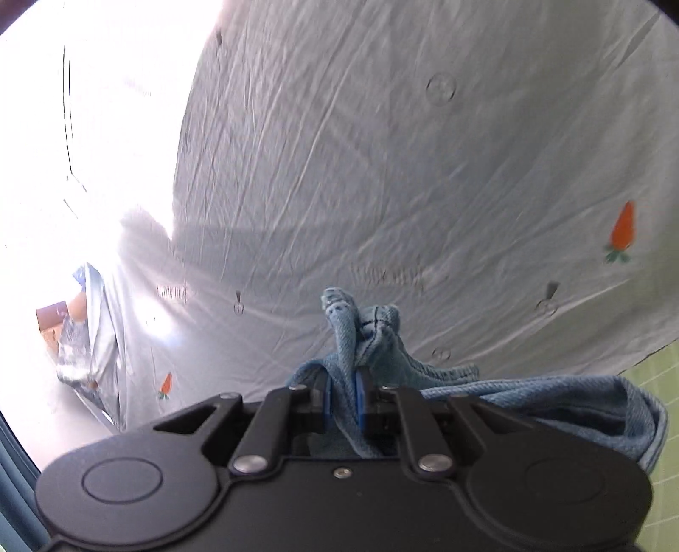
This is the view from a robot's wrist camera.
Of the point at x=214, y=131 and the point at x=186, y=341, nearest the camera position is the point at x=214, y=131.
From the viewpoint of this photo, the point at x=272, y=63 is 300 millimetres away.
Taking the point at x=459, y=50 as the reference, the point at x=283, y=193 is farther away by 212 millimetres.
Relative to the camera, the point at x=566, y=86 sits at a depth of 185 millimetres.
